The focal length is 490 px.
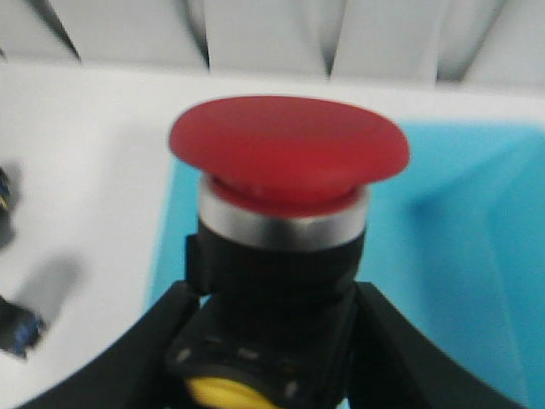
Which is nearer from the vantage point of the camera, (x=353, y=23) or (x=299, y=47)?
(x=353, y=23)

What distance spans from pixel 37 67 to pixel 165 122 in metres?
0.147

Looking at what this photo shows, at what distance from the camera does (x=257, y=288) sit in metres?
0.087

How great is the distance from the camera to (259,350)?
84 mm

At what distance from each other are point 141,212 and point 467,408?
1.175 ft

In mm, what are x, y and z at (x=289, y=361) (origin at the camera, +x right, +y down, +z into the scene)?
(3, 26, 82)

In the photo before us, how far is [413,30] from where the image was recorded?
40.6 centimetres

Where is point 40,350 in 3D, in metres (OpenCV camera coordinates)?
(-0.161, 0.101, 0.346)

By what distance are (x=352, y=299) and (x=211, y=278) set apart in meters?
0.031

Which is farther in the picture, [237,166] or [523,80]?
[523,80]

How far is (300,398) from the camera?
76 millimetres

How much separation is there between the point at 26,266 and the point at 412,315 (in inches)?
11.30

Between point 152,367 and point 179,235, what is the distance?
0.765 ft

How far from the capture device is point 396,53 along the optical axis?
43.6 centimetres

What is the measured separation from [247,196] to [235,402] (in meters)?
0.032

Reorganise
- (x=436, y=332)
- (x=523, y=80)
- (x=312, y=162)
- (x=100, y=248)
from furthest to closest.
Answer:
(x=523, y=80) > (x=100, y=248) > (x=436, y=332) > (x=312, y=162)

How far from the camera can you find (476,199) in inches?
14.54

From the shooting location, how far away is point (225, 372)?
0.079 metres

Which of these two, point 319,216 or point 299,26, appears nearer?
point 319,216

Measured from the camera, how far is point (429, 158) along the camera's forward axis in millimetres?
339

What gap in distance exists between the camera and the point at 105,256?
38.3cm

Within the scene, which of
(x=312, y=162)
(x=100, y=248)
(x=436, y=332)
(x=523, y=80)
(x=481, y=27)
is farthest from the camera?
(x=523, y=80)

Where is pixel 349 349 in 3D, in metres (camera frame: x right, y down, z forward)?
(0.016, 0.030, 0.103)
